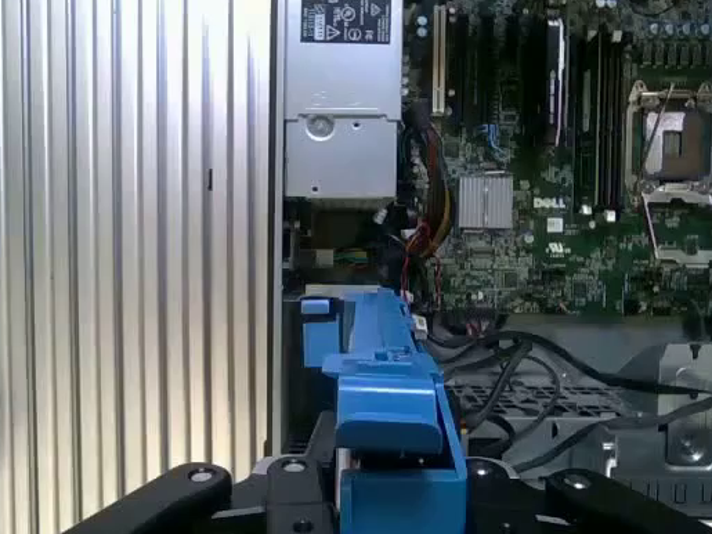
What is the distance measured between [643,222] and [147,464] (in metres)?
0.47

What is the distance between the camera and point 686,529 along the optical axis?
92 mm

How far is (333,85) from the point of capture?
30.2cm

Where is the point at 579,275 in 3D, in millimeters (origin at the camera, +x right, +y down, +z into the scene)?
(186, 7, 461)

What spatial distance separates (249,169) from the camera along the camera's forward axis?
46.5 cm

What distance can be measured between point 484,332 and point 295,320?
193 mm

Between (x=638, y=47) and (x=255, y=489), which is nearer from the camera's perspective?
(x=255, y=489)

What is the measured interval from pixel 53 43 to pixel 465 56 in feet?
1.14

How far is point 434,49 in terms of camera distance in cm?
43.8

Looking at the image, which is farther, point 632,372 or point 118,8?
point 118,8

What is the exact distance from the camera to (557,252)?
459 mm

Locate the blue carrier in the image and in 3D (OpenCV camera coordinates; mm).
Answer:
[396,466], at (8, 38, 106)

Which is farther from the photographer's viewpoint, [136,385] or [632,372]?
[136,385]

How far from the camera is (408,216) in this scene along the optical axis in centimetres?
42.6

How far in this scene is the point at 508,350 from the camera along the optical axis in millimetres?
467

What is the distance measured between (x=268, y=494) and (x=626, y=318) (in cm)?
45.0

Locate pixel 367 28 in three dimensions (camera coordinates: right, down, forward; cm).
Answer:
(0.6, -13.2, 30.2)

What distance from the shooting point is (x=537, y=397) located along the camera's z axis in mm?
426
